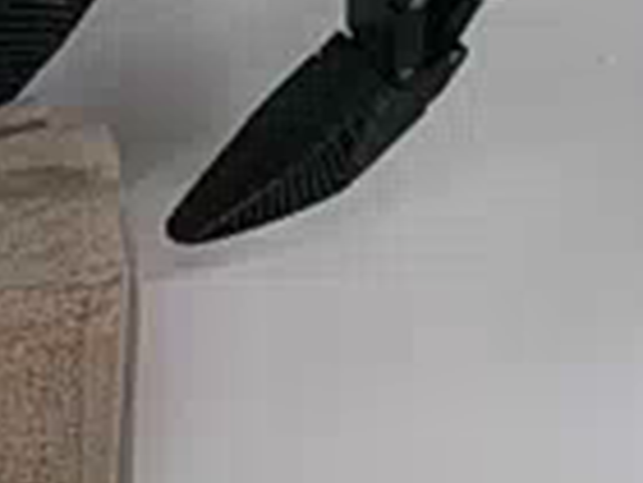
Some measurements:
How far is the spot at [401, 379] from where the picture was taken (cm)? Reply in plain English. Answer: From the viewpoint of this photo, the spot at [401, 379] is 38.5 cm away.
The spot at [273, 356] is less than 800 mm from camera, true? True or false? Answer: true
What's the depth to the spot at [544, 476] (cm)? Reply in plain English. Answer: The range from the camera to the spot at [544, 476] is 42.7 cm.
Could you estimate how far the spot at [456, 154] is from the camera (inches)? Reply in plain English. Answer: The spot at [456, 154] appears at a camera distance of 15.6 in.
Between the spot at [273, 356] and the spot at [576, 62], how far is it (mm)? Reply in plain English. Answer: The spot at [576, 62] and the spot at [273, 356] are 177 mm apart.
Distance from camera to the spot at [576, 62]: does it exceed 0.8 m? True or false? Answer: false
